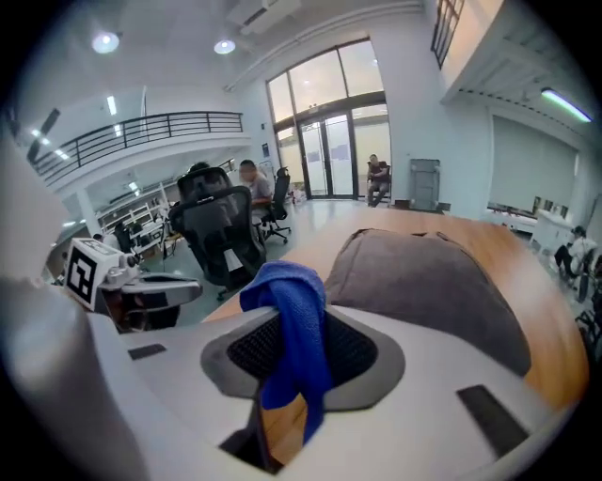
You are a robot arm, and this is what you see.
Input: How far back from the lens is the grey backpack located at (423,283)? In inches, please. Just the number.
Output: 4.9
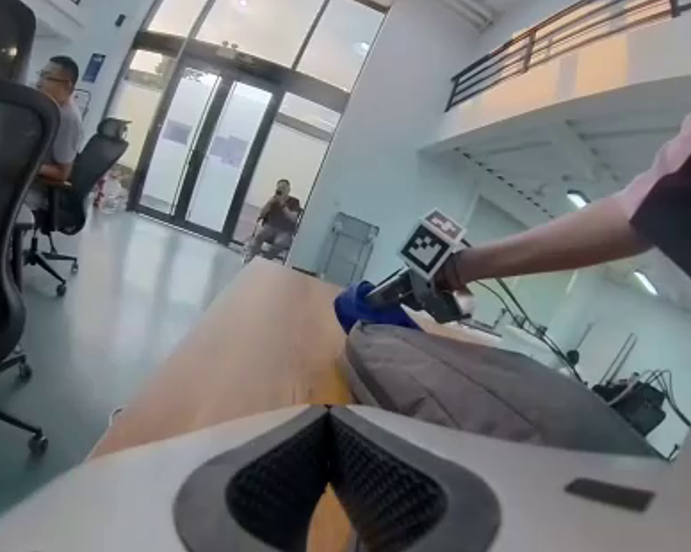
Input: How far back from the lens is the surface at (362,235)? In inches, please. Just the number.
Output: 145.3
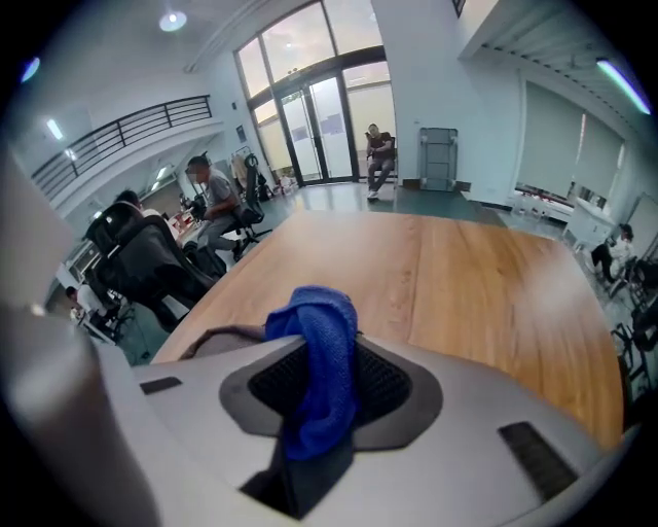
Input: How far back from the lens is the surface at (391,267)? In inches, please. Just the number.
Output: 11.9
